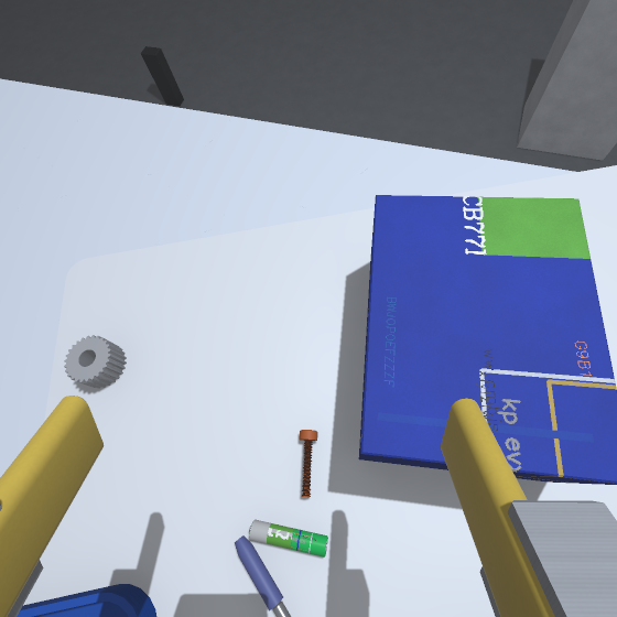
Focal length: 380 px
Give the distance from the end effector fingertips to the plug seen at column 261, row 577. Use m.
0.158
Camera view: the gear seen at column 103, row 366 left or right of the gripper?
left
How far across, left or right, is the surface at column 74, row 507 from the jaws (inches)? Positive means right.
-5.5
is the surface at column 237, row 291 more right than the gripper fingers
no
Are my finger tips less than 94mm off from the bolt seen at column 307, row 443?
no
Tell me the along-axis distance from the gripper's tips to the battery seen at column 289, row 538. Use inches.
1.8
